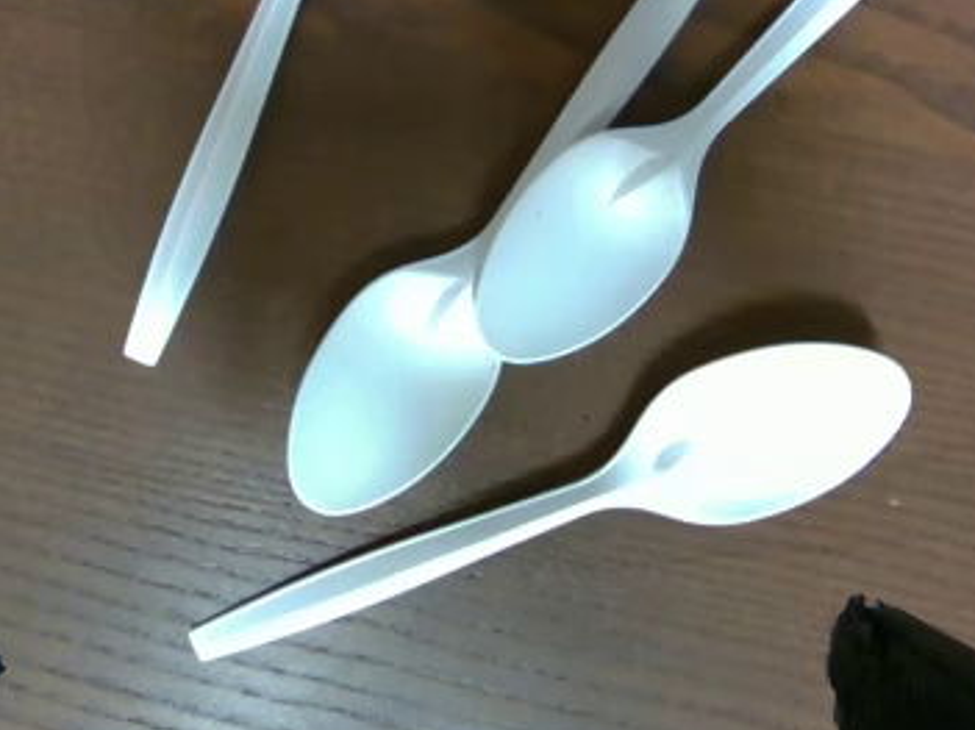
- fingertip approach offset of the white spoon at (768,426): 10 cm
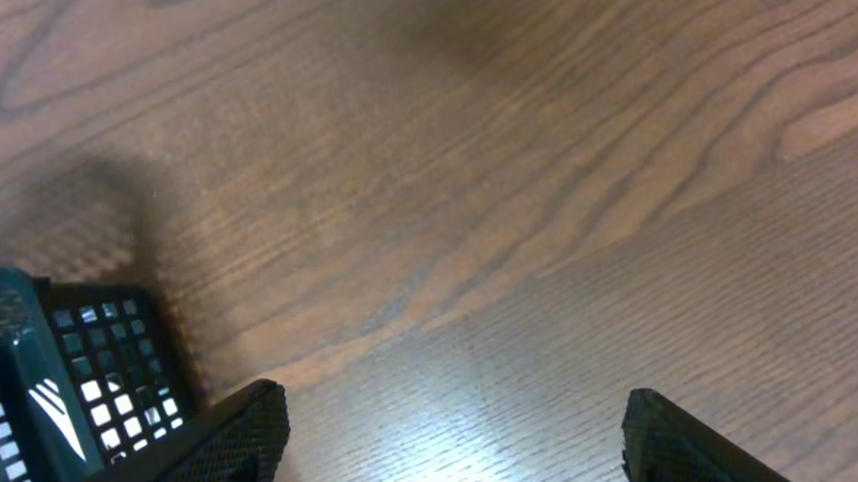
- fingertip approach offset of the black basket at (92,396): 10 cm
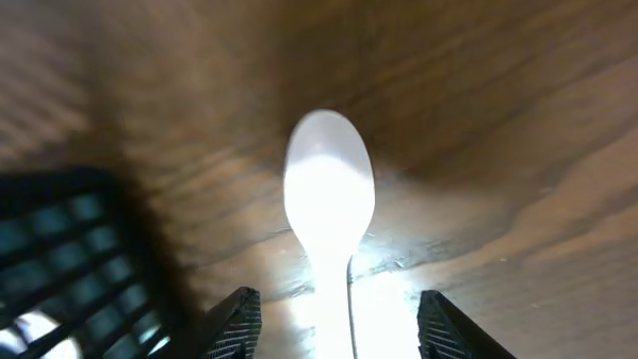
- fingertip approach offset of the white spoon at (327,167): 5 cm
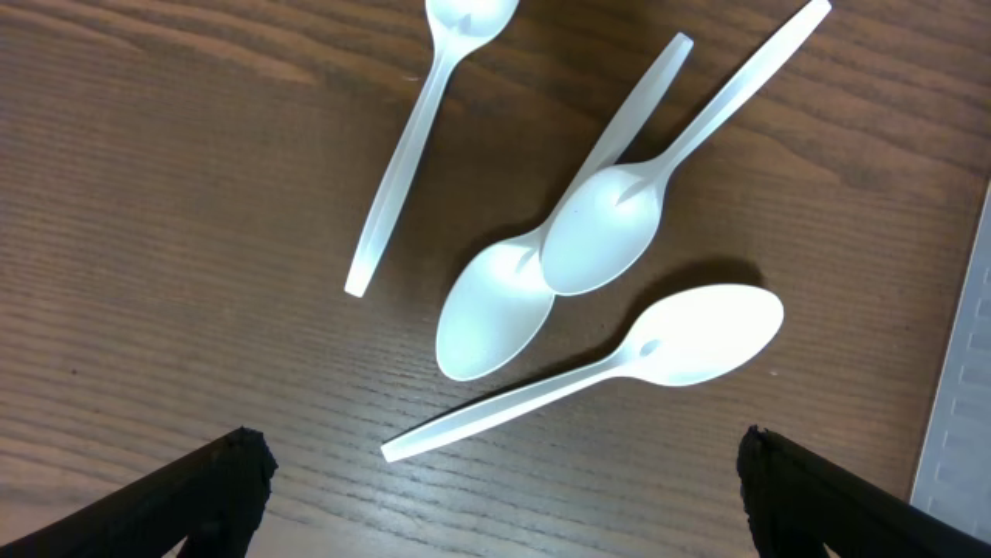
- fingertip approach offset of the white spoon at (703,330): 10 cm
